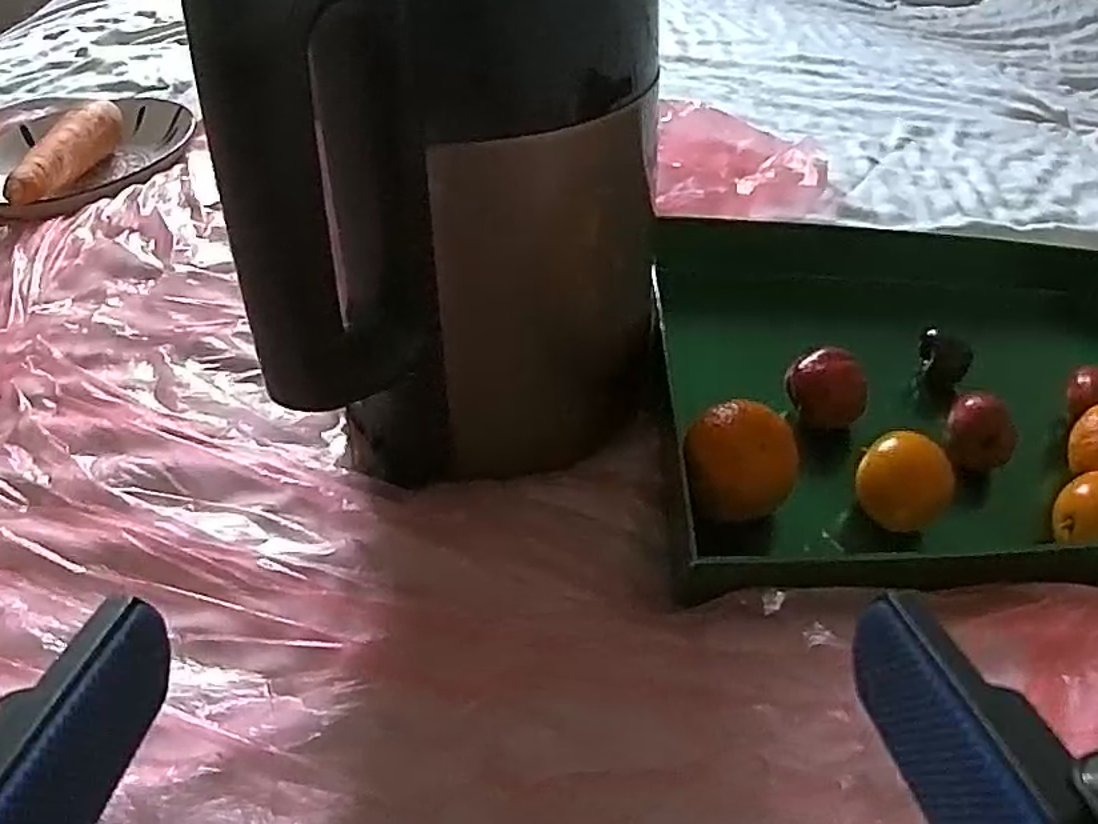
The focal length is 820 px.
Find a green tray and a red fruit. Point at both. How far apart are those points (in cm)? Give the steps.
Green tray: pixel (752, 294), depth ≈ 41.6 cm
Red fruit: pixel (826, 384), depth ≈ 32.6 cm
Difference in the image plane ≈ 4.5 cm
Depth difference = 41.6 − 32.6 = 9.0 cm
Distance = √(difference in the image plane² + depth difference²) = √(4.5² + 9.0²) = 10.1 cm
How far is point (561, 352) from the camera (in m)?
0.304
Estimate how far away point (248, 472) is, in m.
0.303
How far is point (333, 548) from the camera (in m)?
0.274
